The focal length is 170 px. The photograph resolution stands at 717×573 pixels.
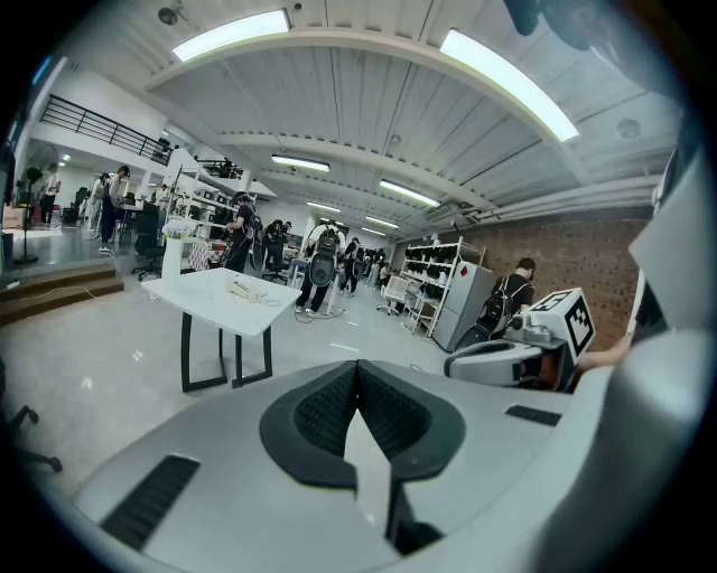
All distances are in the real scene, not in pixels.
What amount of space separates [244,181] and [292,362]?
4.796 meters

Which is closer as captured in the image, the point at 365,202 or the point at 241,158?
the point at 241,158

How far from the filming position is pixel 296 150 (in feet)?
8.830

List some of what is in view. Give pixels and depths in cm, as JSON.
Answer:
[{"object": "telephone", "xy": [242, 290], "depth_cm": 79.8}]

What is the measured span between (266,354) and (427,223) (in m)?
5.101

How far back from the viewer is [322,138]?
7.620ft

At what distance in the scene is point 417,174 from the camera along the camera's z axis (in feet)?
8.374

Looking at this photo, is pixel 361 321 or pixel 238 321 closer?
pixel 238 321

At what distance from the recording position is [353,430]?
3.196ft

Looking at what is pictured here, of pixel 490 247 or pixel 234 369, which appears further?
pixel 490 247

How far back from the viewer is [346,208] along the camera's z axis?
5.010 m

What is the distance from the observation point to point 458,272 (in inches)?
108.45

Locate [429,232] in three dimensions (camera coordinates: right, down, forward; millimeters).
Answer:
(2289, -1579, 4975)

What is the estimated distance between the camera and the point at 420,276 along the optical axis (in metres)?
4.144

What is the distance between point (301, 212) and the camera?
497.2cm

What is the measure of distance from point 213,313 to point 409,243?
573.1cm

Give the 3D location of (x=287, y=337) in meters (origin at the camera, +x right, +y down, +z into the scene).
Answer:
(-0.803, 0.641, 1.814)

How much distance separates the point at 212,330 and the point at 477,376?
2.121m
